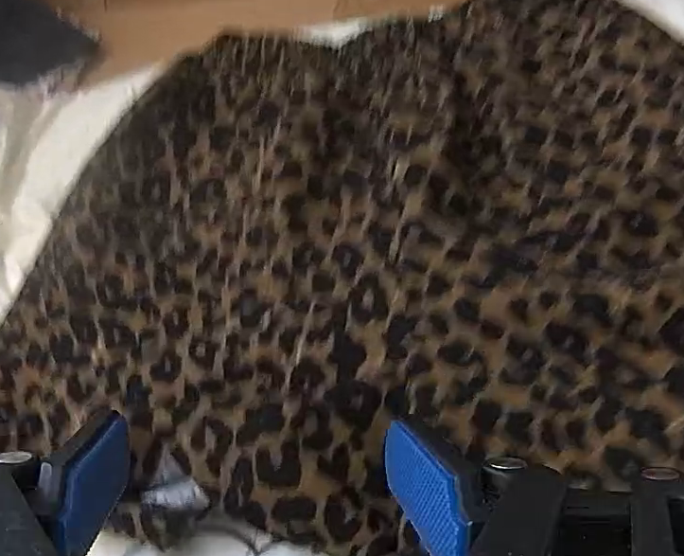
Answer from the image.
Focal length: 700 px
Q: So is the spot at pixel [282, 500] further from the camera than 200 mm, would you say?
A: yes
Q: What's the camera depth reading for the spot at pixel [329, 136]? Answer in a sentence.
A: The depth of the spot at pixel [329, 136] is 480 mm.
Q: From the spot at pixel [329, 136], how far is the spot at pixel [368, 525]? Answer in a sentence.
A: As the crow flies, the spot at pixel [329, 136] to the spot at pixel [368, 525] is 264 mm.
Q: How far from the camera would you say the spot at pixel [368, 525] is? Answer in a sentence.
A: The camera's distance to the spot at pixel [368, 525] comes out to 334 mm.
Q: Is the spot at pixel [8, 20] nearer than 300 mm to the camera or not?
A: no
